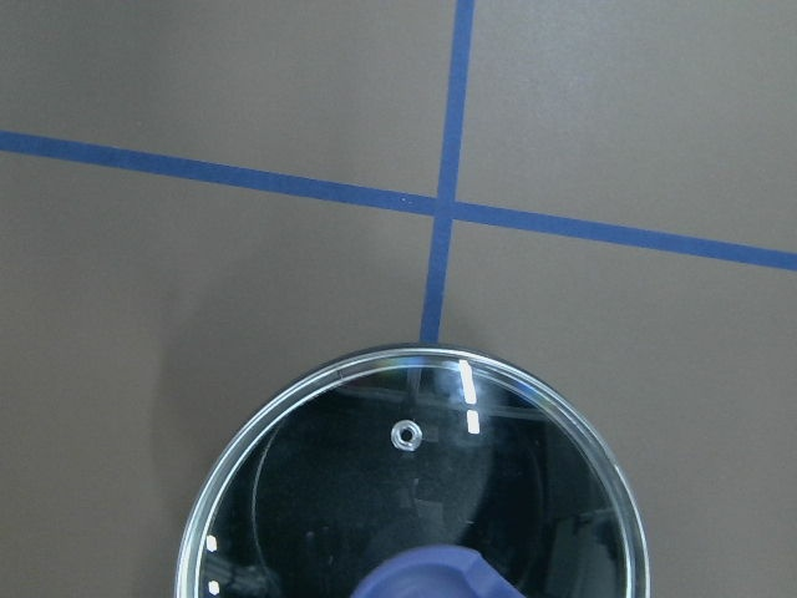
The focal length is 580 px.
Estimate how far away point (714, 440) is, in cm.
32.1
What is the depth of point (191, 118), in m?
0.300
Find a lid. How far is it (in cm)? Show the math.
Position in the image: (372, 498)
Opposite edges: (211, 471), (622, 471)
Apparent span = 622 - 211 = 411 px
Actual span ≈ 15.7 cm
Distance = focal length × actual span / apparent span = 580 × 15.7 / 411 = 22.2 cm
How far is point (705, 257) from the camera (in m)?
0.325
